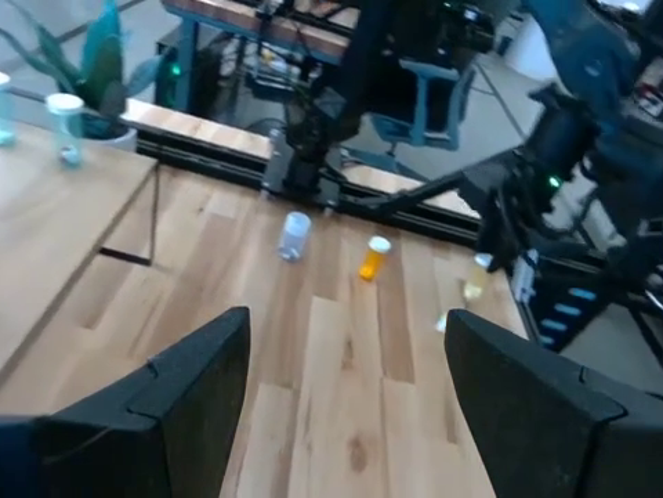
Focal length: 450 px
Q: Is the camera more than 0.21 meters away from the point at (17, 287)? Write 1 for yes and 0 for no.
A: 1
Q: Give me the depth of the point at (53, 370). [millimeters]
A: ~410 millimeters.
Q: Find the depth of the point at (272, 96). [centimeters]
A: ~263.5 centimeters.
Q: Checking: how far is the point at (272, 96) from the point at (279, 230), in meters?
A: ~2.169 meters.
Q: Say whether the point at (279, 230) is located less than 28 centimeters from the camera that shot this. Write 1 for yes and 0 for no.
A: 0
